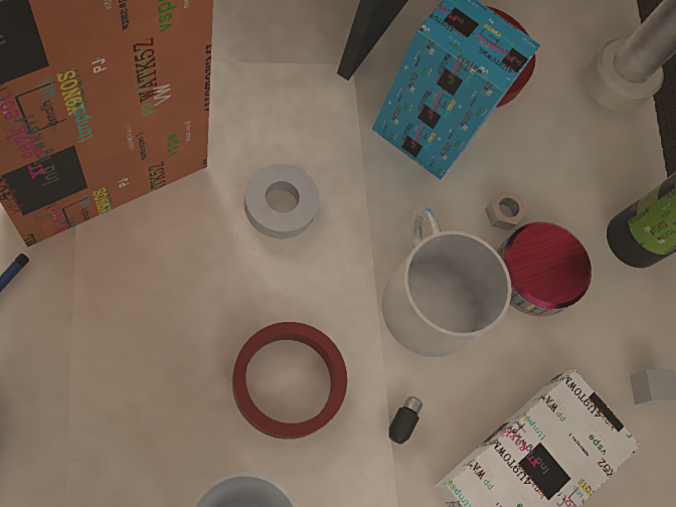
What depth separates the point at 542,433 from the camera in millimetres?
642

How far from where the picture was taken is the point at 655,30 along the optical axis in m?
0.724

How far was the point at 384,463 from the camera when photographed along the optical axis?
2.120 ft

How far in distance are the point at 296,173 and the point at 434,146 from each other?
0.132 meters

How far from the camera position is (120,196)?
2.175 ft

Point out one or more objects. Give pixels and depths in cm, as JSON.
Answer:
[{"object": "plug", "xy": [405, 420], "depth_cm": 64.2}, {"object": "box", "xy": [452, 81], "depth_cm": 62.6}]

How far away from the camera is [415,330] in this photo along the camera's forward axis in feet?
2.091

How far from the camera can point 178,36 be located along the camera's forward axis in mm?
497

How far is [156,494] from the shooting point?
60.4 centimetres

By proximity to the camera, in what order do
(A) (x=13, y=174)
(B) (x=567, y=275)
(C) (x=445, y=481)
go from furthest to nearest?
(B) (x=567, y=275), (C) (x=445, y=481), (A) (x=13, y=174)

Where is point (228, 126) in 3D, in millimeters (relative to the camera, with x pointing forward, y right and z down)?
(728, -106, -124)

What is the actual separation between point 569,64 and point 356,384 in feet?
1.405

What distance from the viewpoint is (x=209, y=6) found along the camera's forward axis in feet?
1.597

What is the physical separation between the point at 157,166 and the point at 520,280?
34.0cm

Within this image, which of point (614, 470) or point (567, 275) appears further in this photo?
point (567, 275)

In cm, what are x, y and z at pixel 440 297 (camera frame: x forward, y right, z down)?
(70.3, 9.5, 4.1)

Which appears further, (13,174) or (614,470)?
(614,470)

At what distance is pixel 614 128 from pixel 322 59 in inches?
12.45
